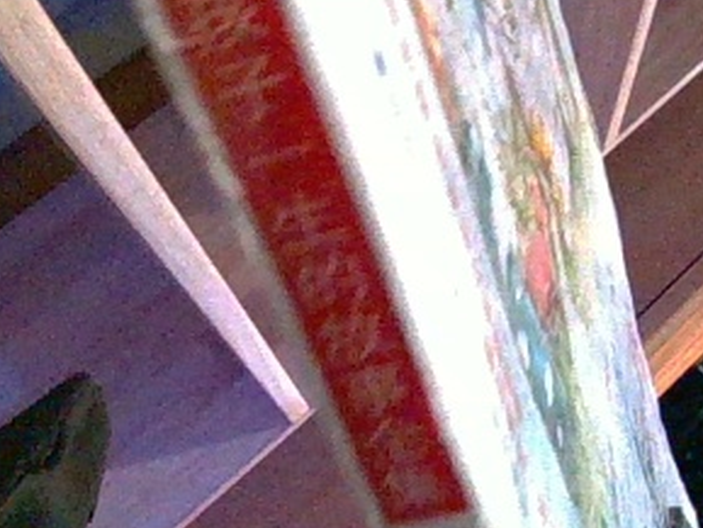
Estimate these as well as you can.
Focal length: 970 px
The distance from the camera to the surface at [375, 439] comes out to 66 millimeters.
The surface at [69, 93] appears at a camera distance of 301 millimeters.
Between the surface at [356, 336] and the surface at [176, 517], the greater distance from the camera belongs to the surface at [176, 517].
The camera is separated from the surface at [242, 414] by 742 millimeters.
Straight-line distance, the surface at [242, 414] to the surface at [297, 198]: 695 millimeters.
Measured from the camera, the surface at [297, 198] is 61 millimeters away.
